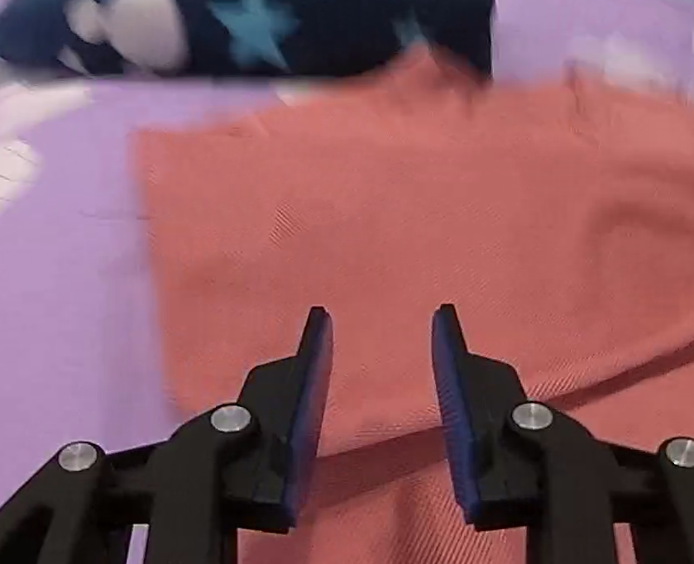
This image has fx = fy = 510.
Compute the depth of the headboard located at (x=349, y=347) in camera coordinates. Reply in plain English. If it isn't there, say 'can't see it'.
can't see it
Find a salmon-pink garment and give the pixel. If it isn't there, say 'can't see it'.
(x=471, y=219)
